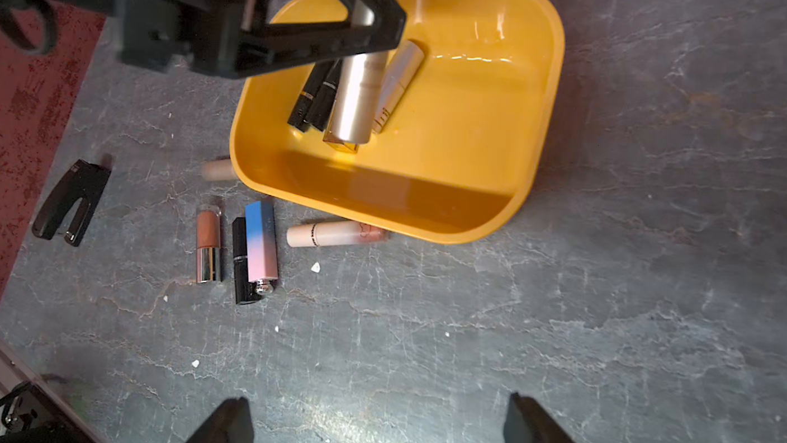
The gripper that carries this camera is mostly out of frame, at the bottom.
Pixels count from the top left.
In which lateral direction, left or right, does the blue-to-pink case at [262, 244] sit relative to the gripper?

left

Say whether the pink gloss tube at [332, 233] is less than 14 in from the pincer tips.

yes

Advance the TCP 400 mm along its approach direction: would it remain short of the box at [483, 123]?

no

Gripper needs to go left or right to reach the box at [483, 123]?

right

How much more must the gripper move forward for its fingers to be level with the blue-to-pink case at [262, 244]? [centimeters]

22.9 cm

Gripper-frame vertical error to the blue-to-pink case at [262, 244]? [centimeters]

9.3 cm down

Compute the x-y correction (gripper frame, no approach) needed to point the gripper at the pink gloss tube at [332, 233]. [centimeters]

3.6 cm left; 7.2 cm down

